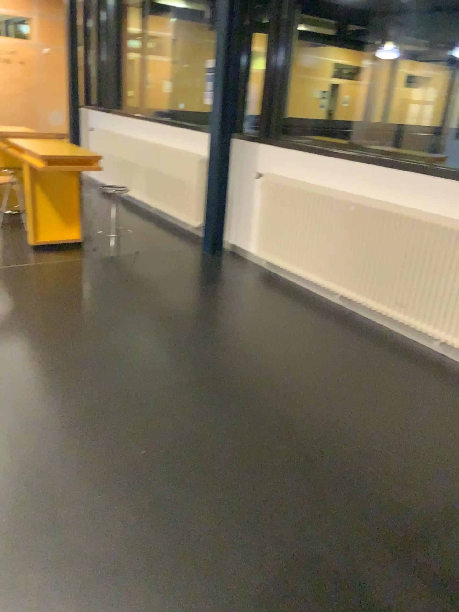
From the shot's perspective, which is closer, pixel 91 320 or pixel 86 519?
pixel 86 519

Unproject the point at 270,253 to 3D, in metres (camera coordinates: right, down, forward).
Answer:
(0.38, -0.42, 4.61)

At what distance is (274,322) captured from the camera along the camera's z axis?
11.6ft

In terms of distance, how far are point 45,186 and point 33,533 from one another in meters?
3.39

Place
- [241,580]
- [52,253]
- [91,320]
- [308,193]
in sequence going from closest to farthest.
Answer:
[241,580] → [91,320] → [308,193] → [52,253]

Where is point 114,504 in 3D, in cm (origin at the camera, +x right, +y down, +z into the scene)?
(-42, 76, 187)

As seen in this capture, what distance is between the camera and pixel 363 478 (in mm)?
2133

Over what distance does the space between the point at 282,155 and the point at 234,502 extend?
10.7 ft

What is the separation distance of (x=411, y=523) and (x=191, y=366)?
1.40m

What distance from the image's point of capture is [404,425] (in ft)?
8.25

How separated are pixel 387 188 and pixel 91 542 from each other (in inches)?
113

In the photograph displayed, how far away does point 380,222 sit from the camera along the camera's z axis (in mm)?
3516

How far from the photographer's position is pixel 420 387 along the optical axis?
2879 mm

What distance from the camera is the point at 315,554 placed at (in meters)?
1.75

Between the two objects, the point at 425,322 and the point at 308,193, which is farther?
the point at 308,193

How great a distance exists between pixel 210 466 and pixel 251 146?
11.2 ft

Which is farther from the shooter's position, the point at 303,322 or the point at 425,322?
the point at 303,322

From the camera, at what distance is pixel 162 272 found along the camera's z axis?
431 centimetres

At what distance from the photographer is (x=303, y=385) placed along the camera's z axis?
2797 millimetres

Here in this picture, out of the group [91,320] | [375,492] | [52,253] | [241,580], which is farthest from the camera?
[52,253]

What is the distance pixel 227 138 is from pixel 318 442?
10.4ft

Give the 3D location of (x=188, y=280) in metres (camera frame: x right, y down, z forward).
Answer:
(-0.33, -0.16, 4.21)

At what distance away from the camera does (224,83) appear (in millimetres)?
4520
